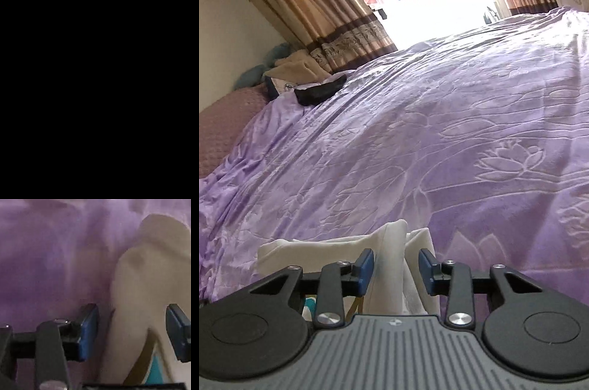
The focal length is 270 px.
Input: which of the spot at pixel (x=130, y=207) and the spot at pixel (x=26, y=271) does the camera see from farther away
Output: spot at pixel (x=130, y=207)
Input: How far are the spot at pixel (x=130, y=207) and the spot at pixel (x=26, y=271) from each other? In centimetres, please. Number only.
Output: 12
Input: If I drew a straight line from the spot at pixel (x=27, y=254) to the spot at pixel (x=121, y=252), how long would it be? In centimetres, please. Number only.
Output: 8
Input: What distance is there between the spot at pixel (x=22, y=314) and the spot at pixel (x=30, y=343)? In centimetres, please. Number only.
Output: 5
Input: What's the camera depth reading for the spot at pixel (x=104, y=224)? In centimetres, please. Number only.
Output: 20
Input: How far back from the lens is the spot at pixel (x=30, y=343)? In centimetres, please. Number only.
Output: 10
